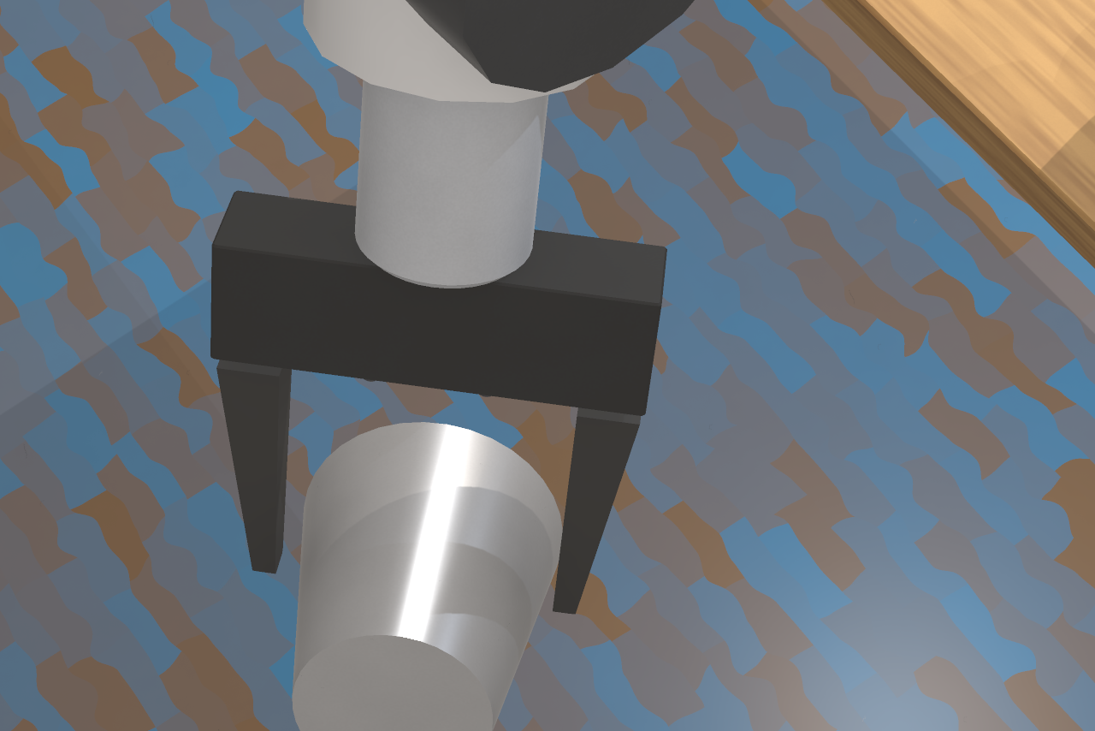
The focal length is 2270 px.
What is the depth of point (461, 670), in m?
0.678
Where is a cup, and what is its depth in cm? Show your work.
Pixel: (418, 580)
Edges: (299, 572), (549, 587)
Apparent span = sqrt((549 - 299)^2 + (587 - 572)^2) = 250 px
True span: about 8.1 cm
Distance = focal length * true span / apparent span = 2270 * 8.1 / 250 = 73.5 cm
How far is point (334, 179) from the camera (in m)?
2.065
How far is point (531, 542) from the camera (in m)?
0.731
